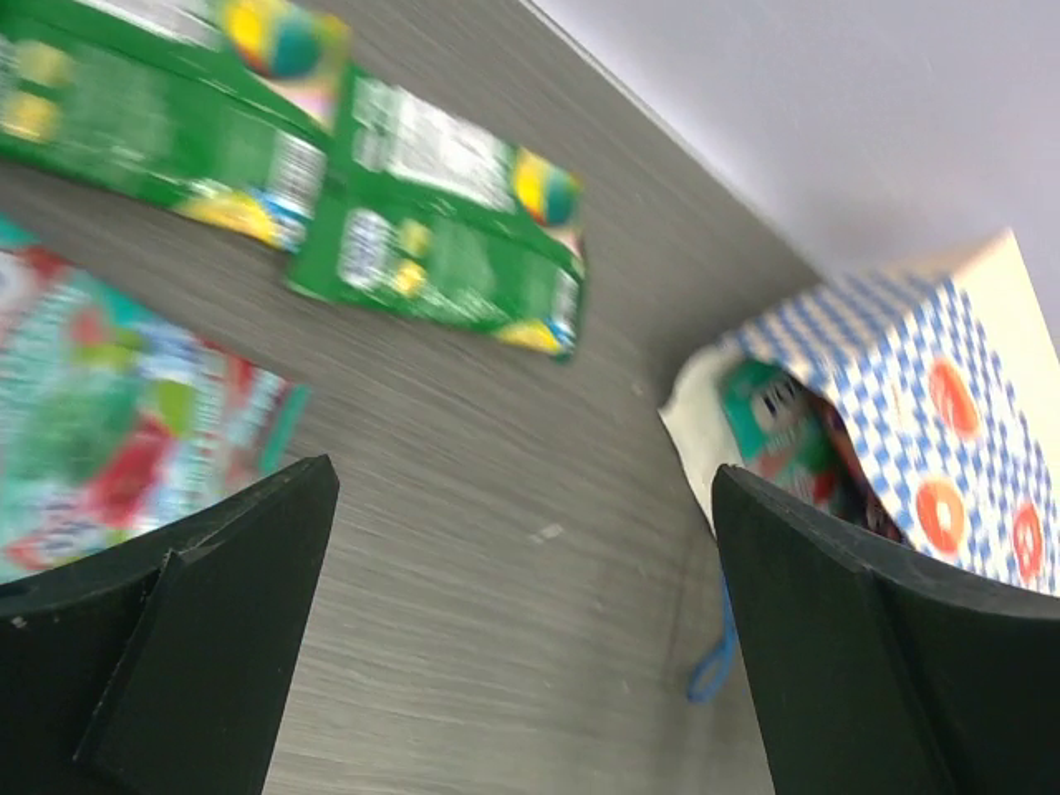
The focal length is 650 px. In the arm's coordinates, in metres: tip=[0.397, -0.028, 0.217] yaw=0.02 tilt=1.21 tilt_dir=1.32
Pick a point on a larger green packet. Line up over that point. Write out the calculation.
Larger green packet: at (443, 224)
Going straight down, the gripper lands at: (282, 514)
Error right in the picture: about 0.059 m
Error up in the picture: about 0.154 m
Picture right, in the arm's axes = (cos(yaw), sin(yaw)) = (cos(0.02), sin(0.02)) = (1.000, 0.020)
Picture up, in the arm's axes = (-sin(yaw), cos(yaw)) = (-0.020, 1.000)
Move = error right * picture right + error up * picture up = 0.059 * (1.000, 0.020) + 0.154 * (-0.020, 1.000) = (0.056, 0.155) m
Target = tip + move = (0.397, -0.028) + (0.056, 0.155) = (0.453, 0.127) m
Length of the move = sqrt(0.056^2 + 0.155^2) = 0.165 m
Lined up already (within 0.02 m)? 0.165 >= 0.02, so no
